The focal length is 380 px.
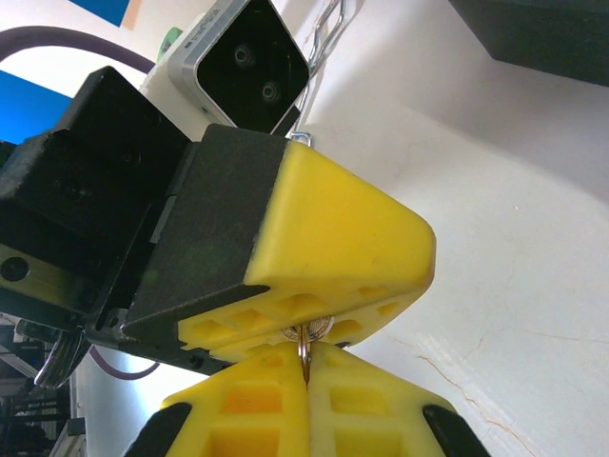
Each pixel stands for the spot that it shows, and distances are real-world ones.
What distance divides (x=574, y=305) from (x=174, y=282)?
18.8cm

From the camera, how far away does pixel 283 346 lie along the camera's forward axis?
0.09 meters

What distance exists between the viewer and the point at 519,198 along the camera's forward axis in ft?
0.68

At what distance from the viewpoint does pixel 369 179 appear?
29.3cm

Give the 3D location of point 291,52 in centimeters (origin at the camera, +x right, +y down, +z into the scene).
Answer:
(-0.4, -7.1, 15.0)

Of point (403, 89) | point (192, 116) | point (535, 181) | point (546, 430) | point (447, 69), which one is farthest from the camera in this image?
point (403, 89)

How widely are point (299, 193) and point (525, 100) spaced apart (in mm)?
203

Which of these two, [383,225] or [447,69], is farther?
[447,69]

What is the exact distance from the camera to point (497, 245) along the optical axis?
0.21 meters

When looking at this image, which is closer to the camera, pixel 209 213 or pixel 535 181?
pixel 209 213

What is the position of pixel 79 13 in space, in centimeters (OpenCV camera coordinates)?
(-30.2, -29.0, 50.0)

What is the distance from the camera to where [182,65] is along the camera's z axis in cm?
12.9

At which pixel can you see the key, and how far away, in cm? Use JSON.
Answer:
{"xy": [311, 329], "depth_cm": 9.0}

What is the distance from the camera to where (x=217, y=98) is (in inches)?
5.32

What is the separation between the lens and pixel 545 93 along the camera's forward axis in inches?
8.22

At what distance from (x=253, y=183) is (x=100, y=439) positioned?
27.22 inches

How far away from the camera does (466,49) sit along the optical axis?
0.25 meters

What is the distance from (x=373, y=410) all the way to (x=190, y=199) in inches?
2.45
